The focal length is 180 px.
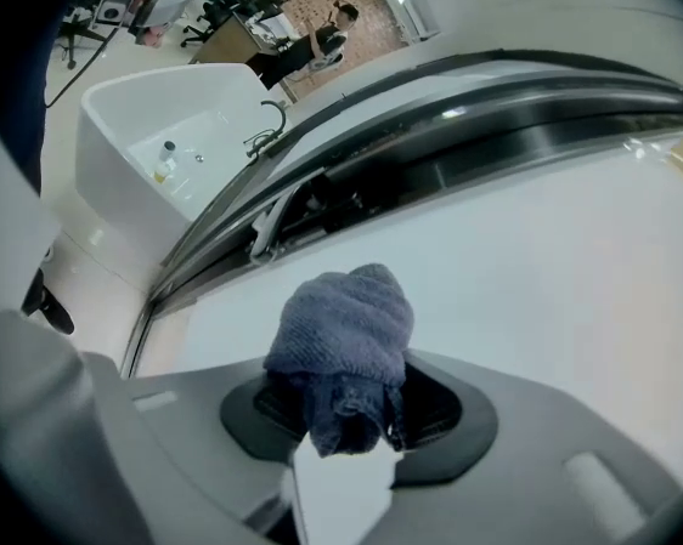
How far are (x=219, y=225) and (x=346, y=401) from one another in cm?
41.7

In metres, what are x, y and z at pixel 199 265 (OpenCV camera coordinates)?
(-0.353, -0.012, 0.399)

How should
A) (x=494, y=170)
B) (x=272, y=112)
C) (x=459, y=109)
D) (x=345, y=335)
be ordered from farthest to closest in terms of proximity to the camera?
(x=272, y=112)
(x=459, y=109)
(x=494, y=170)
(x=345, y=335)

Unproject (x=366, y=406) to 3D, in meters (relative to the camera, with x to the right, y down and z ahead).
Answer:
(0.010, 0.059, 0.071)

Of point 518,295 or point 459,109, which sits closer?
point 518,295

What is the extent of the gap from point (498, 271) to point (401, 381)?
0.305ft

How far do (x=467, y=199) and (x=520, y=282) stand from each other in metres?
0.091

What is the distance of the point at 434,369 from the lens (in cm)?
7.2

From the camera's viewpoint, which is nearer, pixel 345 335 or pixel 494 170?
pixel 345 335

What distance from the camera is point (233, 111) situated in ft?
3.726

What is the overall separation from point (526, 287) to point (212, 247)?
0.481 m

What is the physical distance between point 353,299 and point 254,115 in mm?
1925

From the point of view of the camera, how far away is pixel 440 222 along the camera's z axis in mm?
141

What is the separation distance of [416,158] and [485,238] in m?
0.134

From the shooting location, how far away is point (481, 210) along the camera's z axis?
0.123 metres

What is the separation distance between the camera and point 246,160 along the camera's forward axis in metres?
0.881

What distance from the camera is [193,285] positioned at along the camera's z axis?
0.461m

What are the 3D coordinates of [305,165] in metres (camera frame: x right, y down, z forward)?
(-0.057, -0.160, 0.247)

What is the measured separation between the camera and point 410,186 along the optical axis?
0.170 m

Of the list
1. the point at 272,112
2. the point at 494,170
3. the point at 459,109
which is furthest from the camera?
the point at 272,112

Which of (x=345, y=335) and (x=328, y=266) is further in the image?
(x=328, y=266)

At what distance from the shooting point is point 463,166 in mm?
144

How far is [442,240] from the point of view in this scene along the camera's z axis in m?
0.131
